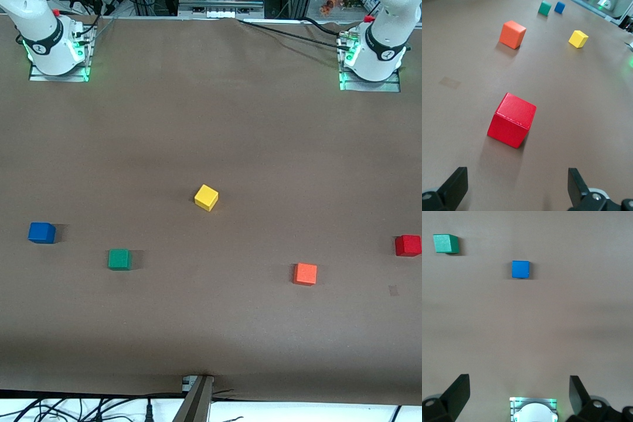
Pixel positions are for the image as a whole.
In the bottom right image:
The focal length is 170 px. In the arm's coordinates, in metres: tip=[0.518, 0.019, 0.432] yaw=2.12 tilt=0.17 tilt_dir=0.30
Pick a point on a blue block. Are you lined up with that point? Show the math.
Blue block: pixel (521, 269)
Spot straight below the gripper: (533, 298)
Offset right in the picture ≈ -0.034 m
Offset up in the picture ≈ 0.098 m
Picture right, in the arm's axes = (cos(yaw), sin(yaw)) = (cos(2.12), sin(2.12)) = (-0.522, 0.853)
Picture up, in the arm's axes = (-sin(yaw), cos(yaw)) = (-0.853, -0.522)
Move = offset right × picture right + offset up × picture up = -0.034 × (-0.522, 0.853) + 0.098 × (-0.853, -0.522) = (-0.066, -0.080) m
Goal = tip + move = (0.518, 0.019) + (-0.066, -0.080) = (0.452, -0.061) m
Distance to move = √((-0.066)² + (-0.080)²) = 0.104 m
Lined up (within 0.02 m)? 0.104 ≥ 0.02, so no
